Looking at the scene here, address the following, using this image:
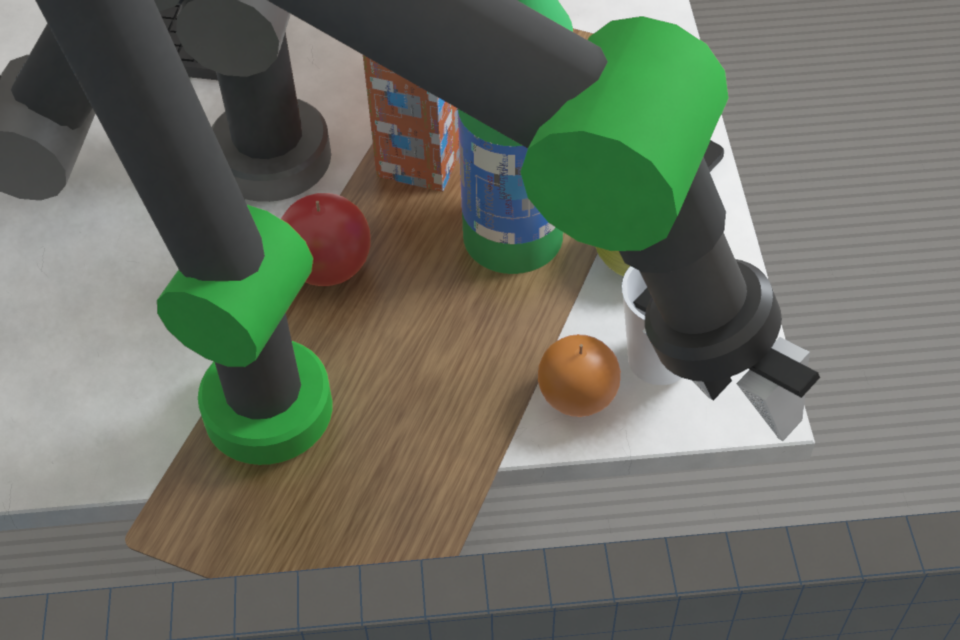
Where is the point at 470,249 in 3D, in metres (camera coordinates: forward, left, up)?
(1.155, 0.008, 0.061)

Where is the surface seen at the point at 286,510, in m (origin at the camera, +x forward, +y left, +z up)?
(1.015, 0.147, -0.144)

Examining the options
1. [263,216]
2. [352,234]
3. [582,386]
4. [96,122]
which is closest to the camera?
[263,216]

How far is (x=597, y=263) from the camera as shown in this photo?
115.9 centimetres

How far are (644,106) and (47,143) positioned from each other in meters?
0.64

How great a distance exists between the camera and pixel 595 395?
3.362ft

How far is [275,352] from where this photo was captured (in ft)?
3.18

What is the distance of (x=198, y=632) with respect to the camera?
0.40m

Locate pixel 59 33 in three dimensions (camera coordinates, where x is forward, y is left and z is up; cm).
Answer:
(75.0, 23.5, 16.0)

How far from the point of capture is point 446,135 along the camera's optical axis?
1.17 m

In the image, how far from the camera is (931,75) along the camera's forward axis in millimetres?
2231

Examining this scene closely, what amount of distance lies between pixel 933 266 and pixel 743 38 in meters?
0.55

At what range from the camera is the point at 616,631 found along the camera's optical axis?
41.9cm

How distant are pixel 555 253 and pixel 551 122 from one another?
537mm

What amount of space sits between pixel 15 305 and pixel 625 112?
0.71 metres

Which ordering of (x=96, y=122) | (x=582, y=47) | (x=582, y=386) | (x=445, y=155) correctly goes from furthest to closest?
(x=96, y=122) → (x=445, y=155) → (x=582, y=386) → (x=582, y=47)

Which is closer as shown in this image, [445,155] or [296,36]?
[445,155]

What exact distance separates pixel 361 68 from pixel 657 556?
38.29 inches

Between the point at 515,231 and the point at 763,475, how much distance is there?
0.80 m

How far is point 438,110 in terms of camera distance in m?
1.13

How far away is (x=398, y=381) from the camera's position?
3.558 ft

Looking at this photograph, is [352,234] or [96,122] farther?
[96,122]

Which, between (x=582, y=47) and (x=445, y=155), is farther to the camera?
(x=445, y=155)
